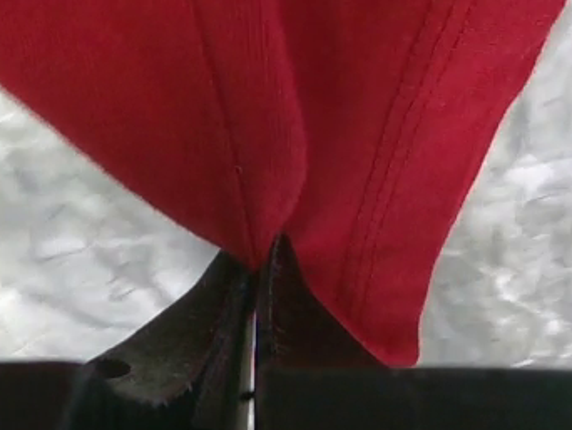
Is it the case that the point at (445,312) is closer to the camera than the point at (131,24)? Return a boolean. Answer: false
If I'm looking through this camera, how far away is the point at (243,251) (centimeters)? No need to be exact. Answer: Maybe 13 centimetres.
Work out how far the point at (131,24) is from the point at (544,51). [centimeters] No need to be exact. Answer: It's about 8 centimetres.
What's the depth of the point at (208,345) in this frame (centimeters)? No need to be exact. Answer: It's roughly 9 centimetres from the lens.
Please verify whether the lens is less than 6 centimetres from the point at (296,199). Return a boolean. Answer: false
